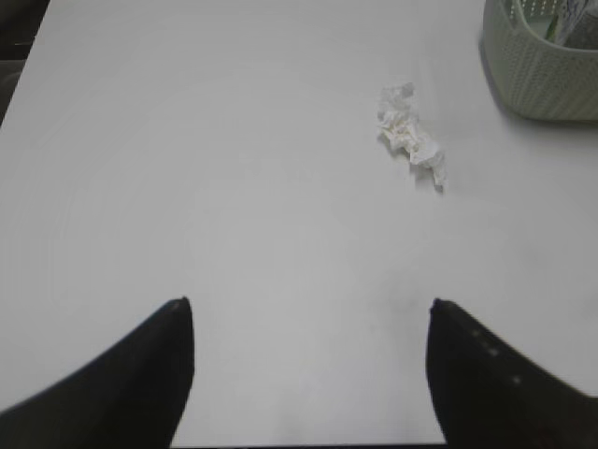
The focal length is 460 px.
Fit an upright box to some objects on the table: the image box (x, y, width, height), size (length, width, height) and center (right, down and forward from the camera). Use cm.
crumpled white tissue: [378, 82, 68, 105]; [10.1, 3.8, 4.1]; [9.2, -7.8, 38.5] cm

